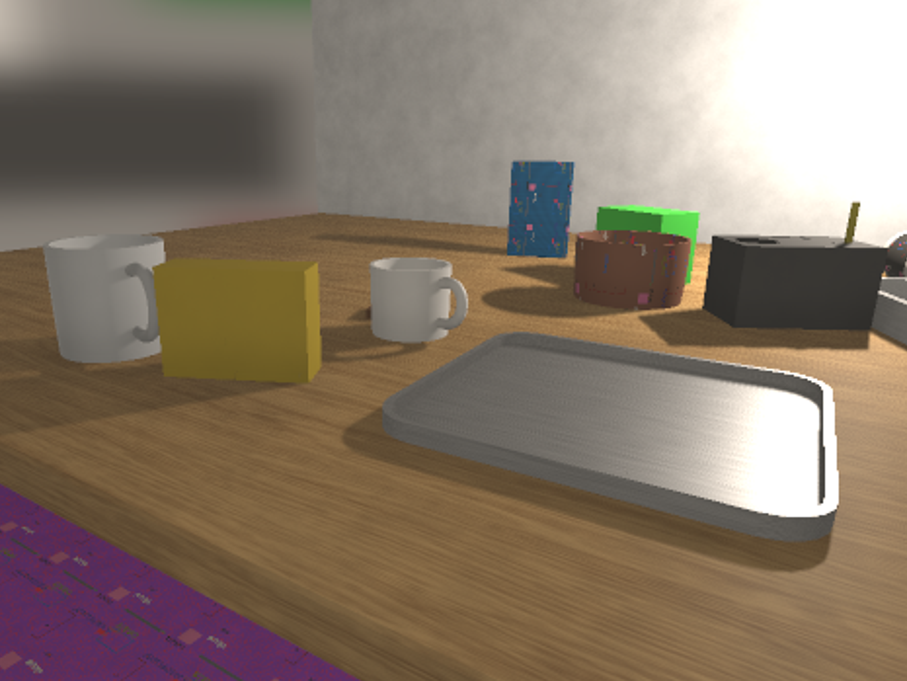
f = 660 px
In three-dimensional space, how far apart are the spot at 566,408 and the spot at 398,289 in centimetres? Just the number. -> 19.8
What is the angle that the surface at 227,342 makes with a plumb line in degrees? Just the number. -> 0
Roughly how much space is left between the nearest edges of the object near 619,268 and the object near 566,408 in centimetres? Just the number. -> 18.0
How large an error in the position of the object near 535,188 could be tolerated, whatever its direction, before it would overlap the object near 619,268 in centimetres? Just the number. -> 20.9
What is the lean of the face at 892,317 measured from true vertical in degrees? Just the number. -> 0
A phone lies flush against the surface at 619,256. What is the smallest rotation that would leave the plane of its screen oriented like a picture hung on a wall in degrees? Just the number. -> 1
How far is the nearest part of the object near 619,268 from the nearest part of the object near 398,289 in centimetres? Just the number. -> 19.3
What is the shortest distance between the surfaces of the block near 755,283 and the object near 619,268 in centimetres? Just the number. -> 2.1
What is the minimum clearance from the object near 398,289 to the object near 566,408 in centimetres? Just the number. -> 3.0
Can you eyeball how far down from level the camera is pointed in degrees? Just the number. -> 16
